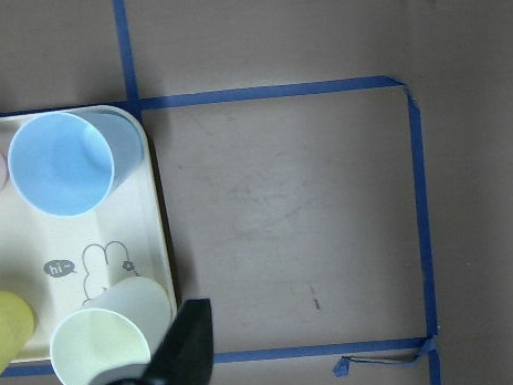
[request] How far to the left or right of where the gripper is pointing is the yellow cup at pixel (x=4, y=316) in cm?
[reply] left: 29.3
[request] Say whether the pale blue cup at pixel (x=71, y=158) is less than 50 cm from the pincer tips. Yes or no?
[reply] yes
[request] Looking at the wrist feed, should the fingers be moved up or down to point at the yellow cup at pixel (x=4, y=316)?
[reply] down
